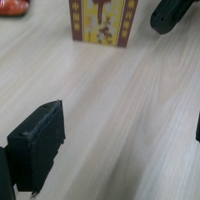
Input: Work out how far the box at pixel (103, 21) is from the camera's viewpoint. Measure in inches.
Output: About 6.8 in
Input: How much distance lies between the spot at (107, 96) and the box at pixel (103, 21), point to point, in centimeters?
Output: About 7.2 cm
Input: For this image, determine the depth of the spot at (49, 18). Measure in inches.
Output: About 8.3 in
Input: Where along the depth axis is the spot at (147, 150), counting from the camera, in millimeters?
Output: About 144 mm
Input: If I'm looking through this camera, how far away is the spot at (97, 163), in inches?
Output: About 5.4 in
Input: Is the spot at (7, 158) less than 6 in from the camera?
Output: Yes
